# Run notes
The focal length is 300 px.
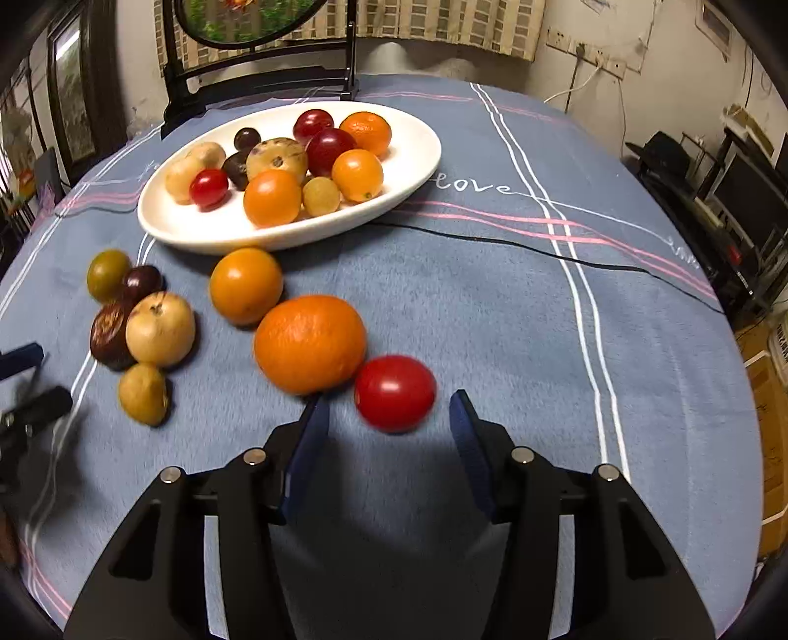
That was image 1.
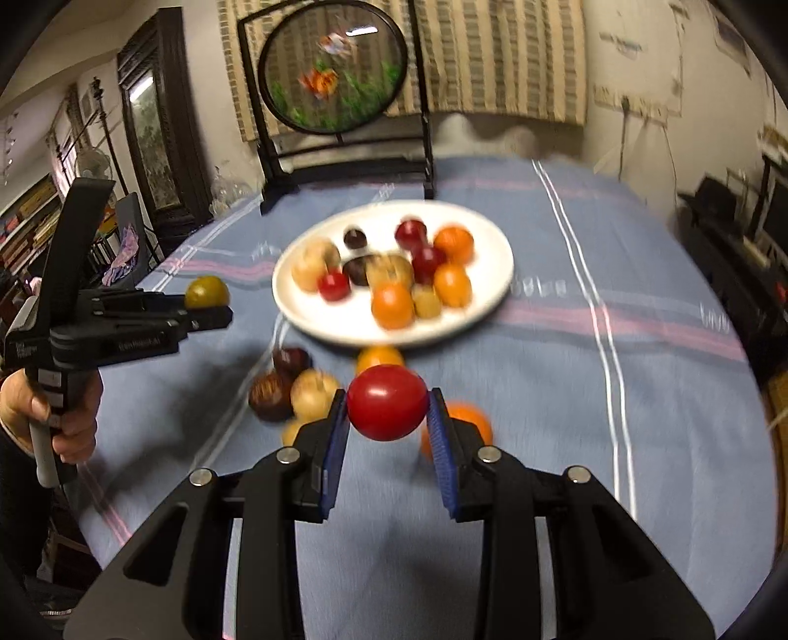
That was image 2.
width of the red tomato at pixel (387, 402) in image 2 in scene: 3.1 cm
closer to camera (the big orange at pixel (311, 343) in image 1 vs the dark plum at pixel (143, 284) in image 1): the big orange
